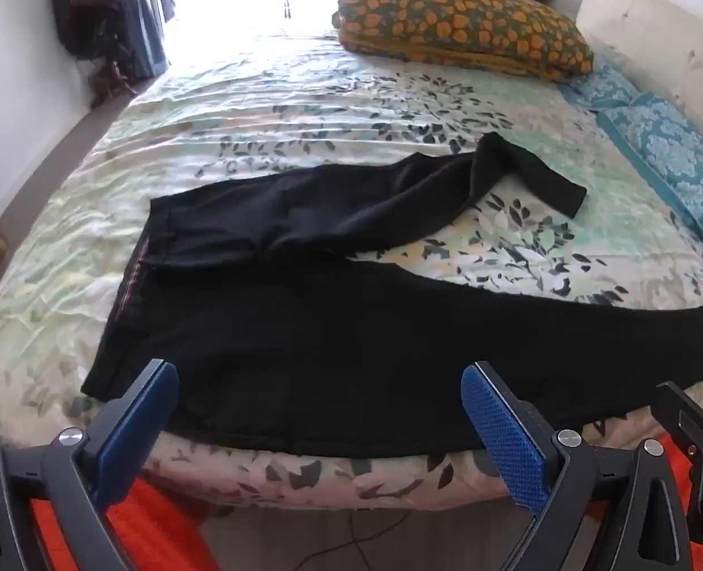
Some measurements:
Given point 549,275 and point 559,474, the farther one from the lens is point 549,275.
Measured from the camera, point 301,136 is 636 millimetres away.
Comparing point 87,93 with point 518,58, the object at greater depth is point 87,93.
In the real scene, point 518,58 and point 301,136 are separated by 922 millimetres, point to point.
